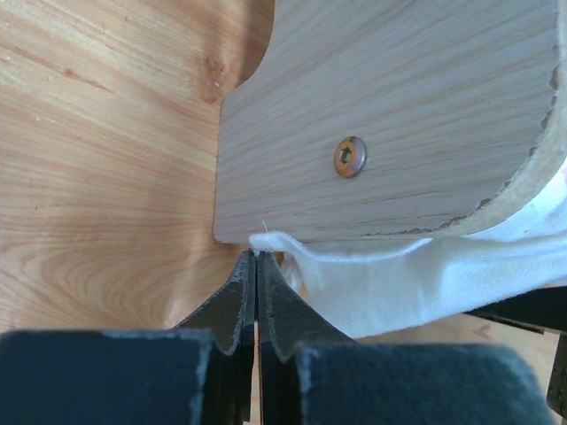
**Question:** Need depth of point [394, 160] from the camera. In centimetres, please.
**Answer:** 10.3 cm.

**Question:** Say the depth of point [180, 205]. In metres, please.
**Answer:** 0.183 m.

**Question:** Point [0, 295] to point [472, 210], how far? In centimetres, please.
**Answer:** 16.2 cm.

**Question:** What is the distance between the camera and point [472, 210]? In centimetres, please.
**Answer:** 8.4 cm.

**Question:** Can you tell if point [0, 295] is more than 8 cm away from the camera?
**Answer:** Yes.

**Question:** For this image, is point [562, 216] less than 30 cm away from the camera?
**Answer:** Yes.

